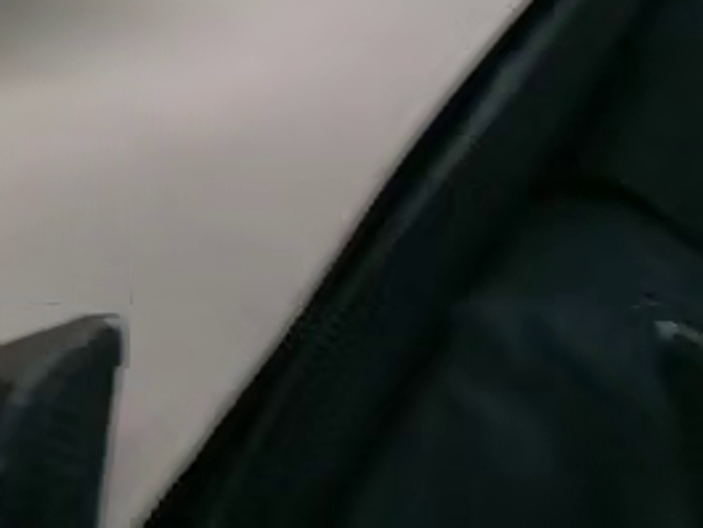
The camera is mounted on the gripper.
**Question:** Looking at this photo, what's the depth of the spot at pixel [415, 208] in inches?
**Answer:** The depth is 4.8 inches.

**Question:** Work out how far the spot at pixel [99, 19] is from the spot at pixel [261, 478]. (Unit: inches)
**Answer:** My estimate is 3.5 inches.

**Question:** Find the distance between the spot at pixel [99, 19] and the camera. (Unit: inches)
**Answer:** Depth: 6.2 inches.

